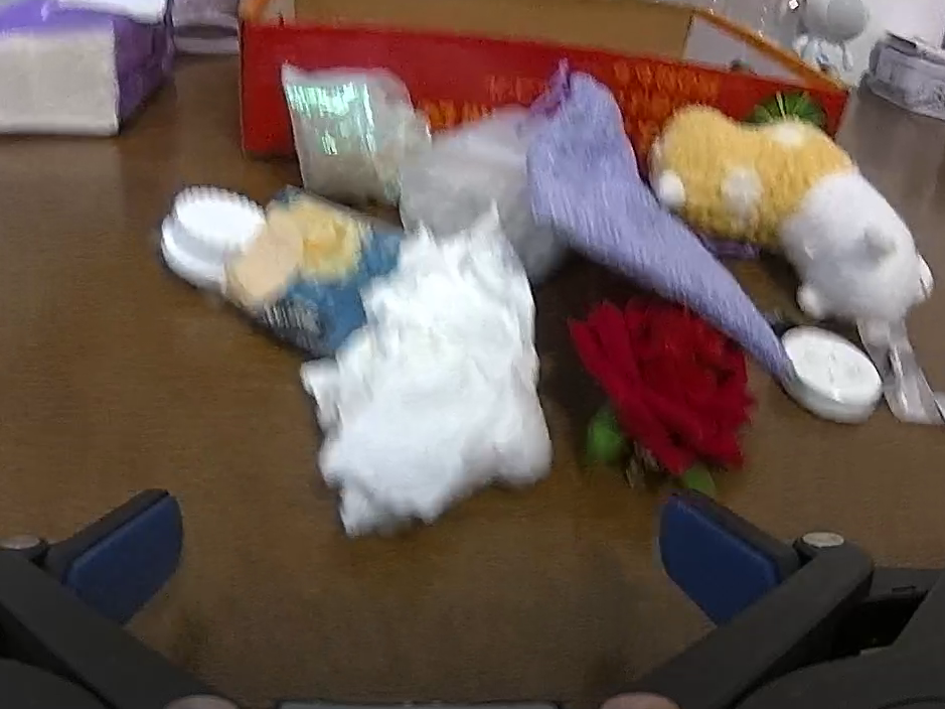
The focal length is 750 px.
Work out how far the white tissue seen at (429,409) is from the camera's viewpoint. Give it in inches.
7.2 inches, roughly.
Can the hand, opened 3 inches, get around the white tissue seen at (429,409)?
Yes
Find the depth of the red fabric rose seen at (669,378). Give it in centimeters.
It's 19.4 centimeters away.
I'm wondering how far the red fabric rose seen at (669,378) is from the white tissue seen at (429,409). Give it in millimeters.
About 66 millimeters, straight-line.
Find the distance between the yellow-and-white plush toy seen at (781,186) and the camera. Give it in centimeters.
The camera is 29.8 centimeters from the yellow-and-white plush toy seen at (781,186).
